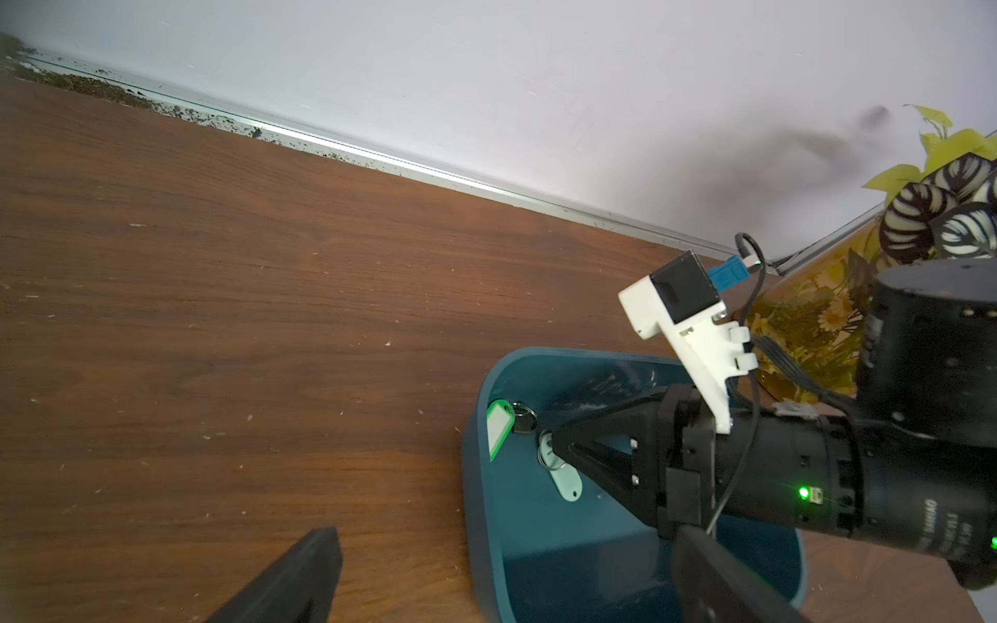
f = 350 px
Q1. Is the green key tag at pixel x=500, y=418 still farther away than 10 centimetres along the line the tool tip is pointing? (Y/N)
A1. Y

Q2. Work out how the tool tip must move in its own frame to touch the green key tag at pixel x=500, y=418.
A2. 0.1 centimetres right, 7.6 centimetres down, 13.8 centimetres forward

